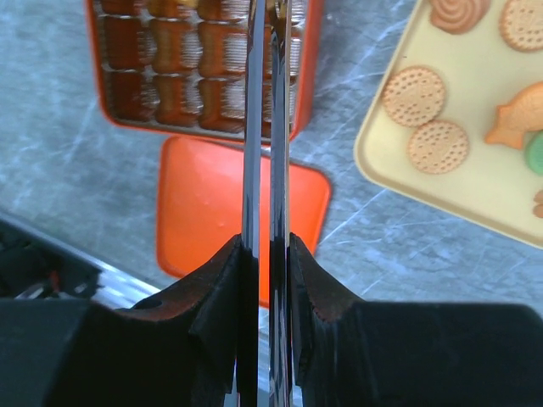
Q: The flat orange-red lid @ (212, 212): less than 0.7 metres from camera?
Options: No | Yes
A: Yes
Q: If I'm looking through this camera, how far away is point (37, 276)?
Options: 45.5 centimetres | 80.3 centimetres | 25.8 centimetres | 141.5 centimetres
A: 45.5 centimetres
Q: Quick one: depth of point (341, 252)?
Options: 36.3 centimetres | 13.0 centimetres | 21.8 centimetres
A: 36.3 centimetres
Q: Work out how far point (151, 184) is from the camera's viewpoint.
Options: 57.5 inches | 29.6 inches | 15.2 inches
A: 15.2 inches
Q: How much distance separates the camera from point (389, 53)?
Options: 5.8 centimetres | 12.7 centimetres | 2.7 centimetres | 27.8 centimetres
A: 27.8 centimetres
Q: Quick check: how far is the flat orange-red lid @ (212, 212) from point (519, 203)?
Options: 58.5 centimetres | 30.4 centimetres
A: 30.4 centimetres
